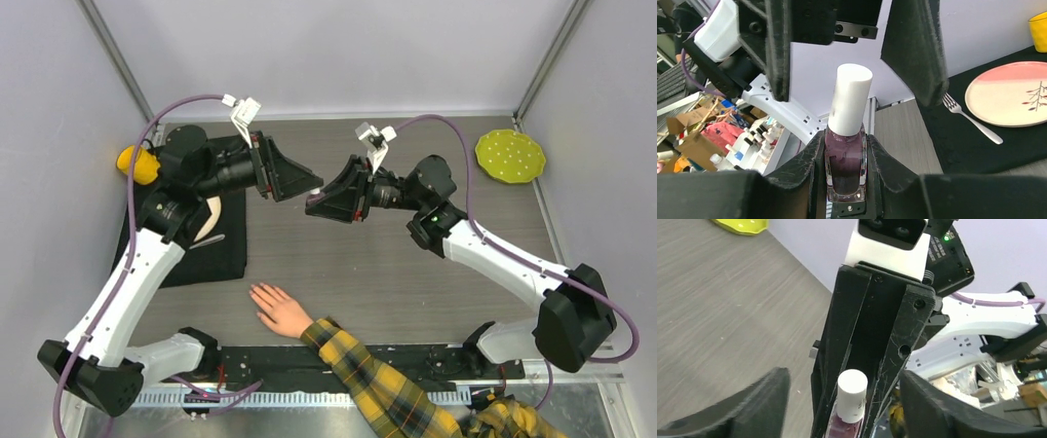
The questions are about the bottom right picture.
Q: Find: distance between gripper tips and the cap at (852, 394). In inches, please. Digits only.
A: 0.7
